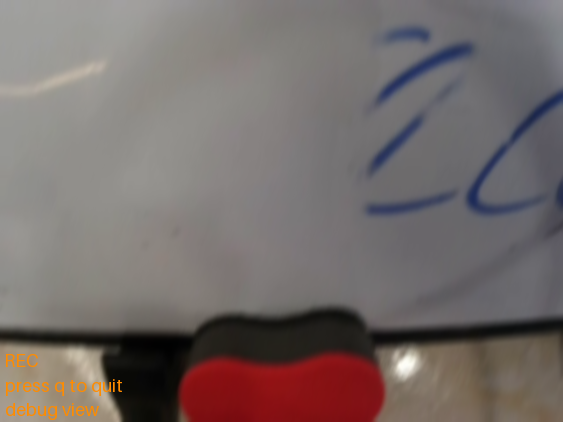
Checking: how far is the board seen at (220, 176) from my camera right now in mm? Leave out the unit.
94
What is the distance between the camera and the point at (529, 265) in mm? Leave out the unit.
106
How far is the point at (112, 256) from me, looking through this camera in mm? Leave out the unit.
101
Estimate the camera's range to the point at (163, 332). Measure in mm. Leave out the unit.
109
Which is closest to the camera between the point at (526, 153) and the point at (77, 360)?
point at (526, 153)
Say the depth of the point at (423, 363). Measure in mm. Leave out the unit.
135
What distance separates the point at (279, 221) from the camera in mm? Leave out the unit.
99
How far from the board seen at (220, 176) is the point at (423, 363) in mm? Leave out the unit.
91
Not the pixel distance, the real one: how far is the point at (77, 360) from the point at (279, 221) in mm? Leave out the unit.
73
